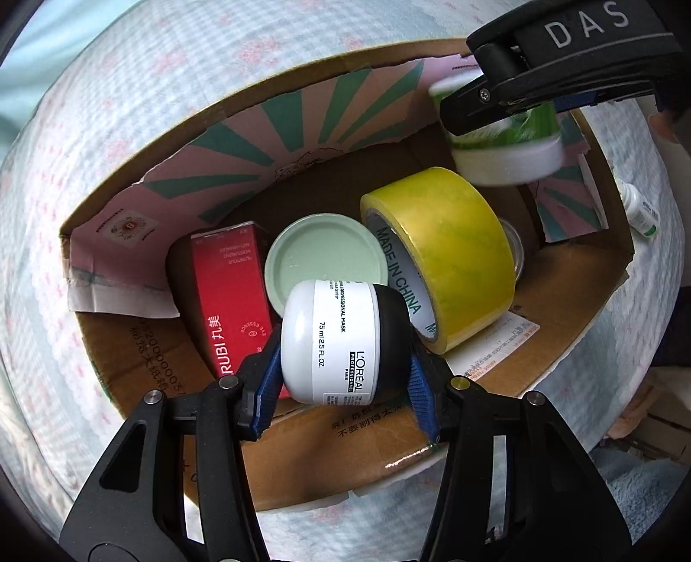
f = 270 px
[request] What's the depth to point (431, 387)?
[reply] 7.5 cm
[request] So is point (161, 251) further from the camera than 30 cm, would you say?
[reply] no
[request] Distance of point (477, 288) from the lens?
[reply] 10.2 cm
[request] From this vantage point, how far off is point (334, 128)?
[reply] 13.4 cm
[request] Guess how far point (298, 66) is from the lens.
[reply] 8.3 cm
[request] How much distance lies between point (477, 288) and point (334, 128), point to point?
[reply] 11.4 cm
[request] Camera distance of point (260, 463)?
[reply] 12.3 cm
